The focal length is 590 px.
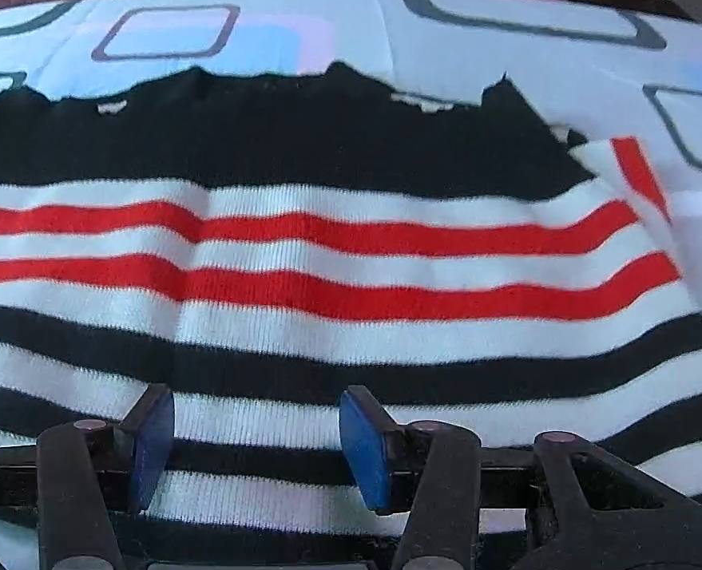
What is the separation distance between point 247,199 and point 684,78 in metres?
0.39

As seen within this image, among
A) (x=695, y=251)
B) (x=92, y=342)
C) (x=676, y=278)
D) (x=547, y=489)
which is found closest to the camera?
(x=547, y=489)

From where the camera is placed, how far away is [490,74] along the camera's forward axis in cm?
38.8

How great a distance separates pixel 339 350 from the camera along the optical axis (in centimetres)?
20.5

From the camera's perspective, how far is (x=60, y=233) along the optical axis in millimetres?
230

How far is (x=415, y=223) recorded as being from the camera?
0.829ft

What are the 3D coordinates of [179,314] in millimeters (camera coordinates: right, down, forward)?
(-60, 11, 205)

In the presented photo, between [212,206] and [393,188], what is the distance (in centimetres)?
8.1

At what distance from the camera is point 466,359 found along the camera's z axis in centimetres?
21.0

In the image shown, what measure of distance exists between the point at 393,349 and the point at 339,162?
0.11 meters

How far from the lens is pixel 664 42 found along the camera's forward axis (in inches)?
18.52

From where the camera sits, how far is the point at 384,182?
272 millimetres

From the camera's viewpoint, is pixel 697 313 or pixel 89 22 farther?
pixel 89 22

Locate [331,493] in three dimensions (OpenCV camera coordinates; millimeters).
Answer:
(-4, 61, 166)

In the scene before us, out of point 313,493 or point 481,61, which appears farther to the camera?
point 481,61

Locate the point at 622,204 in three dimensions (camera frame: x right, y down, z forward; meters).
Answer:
(0.129, -0.036, 0.260)

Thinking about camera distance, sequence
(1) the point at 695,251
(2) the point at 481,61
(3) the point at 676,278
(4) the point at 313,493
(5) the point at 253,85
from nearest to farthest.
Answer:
(4) the point at 313,493 → (3) the point at 676,278 → (1) the point at 695,251 → (5) the point at 253,85 → (2) the point at 481,61

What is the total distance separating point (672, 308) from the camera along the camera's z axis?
0.710 ft

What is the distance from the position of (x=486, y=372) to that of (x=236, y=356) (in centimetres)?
8.7

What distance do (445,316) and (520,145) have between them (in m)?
0.12

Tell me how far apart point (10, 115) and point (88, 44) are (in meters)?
0.14

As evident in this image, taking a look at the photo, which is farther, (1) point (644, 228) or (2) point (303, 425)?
(1) point (644, 228)

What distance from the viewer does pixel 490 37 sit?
1.432 ft
